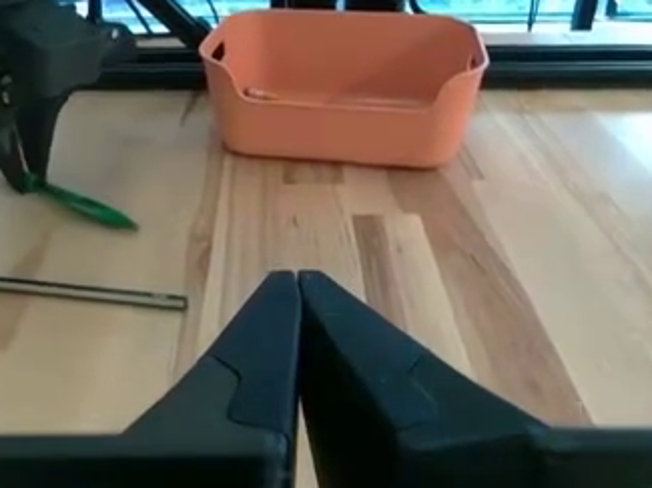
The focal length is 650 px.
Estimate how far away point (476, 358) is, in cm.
31.4
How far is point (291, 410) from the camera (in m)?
0.063
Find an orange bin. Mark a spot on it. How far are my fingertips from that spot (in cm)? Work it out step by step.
Where the fingertips would meet: pixel (303, 296), depth ≈ 10.9 cm
Orange bin: pixel (342, 85), depth ≈ 58.2 cm
Forward = object depth - fingertip depth = 58.2 - 10.9 = 47.3 cm
Right of the fingertips ≈ 8.1 cm
Down from the fingertips ≈ -10.8 cm
Distance = √(forward² + right² + down²) = √(47.3² + 8.1² + (-10.8)²) = 49.2 cm
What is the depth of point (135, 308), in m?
0.349
